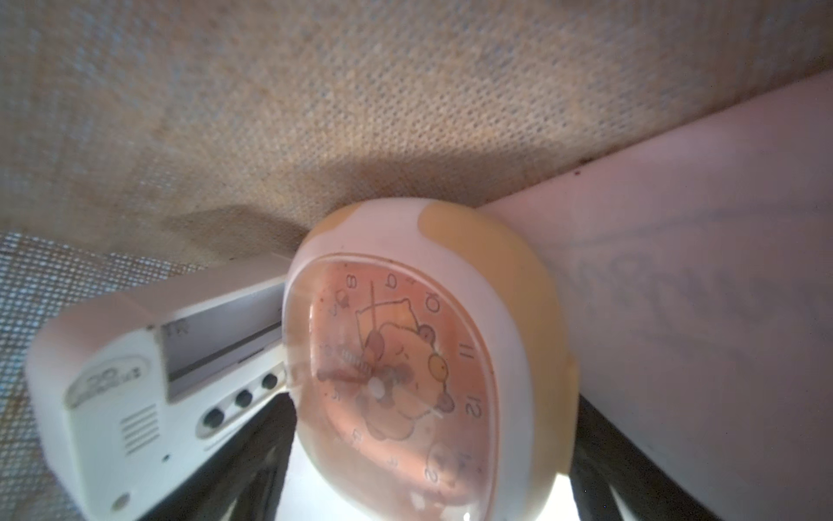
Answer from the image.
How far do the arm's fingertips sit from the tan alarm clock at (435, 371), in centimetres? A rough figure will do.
3cm.
